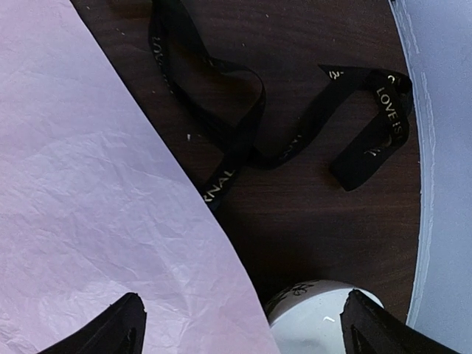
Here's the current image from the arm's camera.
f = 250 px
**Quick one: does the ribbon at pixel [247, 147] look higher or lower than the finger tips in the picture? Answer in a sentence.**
The ribbon at pixel [247, 147] is higher in the picture.

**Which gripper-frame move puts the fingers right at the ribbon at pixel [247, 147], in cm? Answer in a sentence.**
The hand-frame displacement from the fingertips to the ribbon at pixel [247, 147] is 0.4 cm to the right, 3.1 cm up and 11.8 cm forward.

